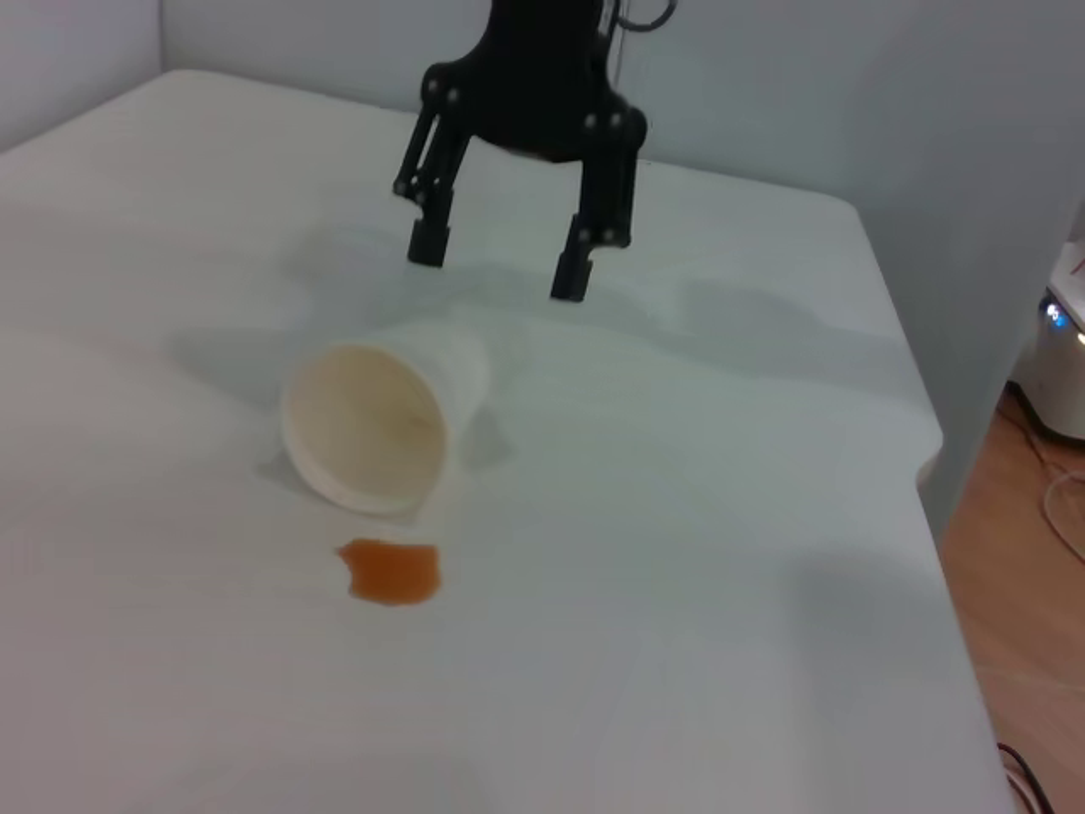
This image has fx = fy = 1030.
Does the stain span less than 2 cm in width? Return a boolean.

False

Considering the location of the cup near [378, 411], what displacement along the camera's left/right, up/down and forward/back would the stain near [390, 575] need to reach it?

Left by 0.8 cm, then up by 6.2 cm, then forward by 2.6 cm.

